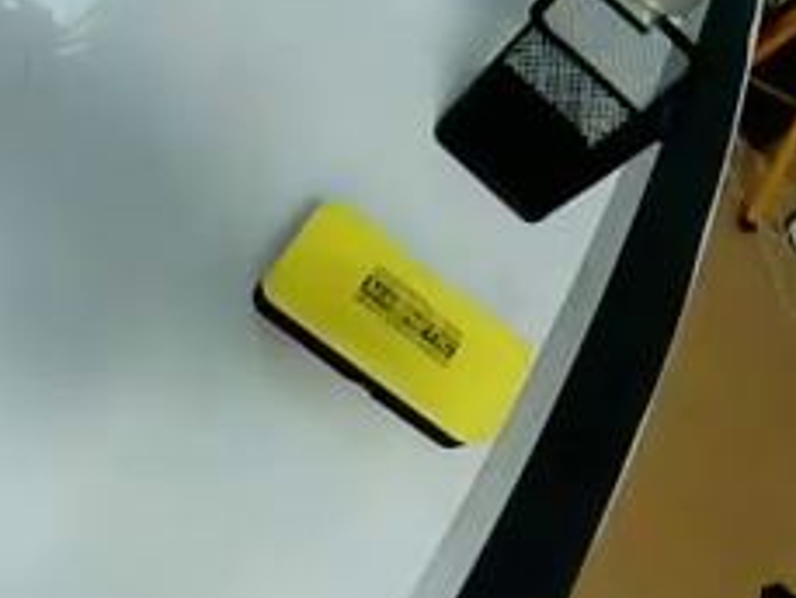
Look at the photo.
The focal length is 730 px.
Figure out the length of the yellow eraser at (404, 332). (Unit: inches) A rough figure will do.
roughly 4 in
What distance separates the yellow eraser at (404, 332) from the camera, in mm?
roughly 282 mm
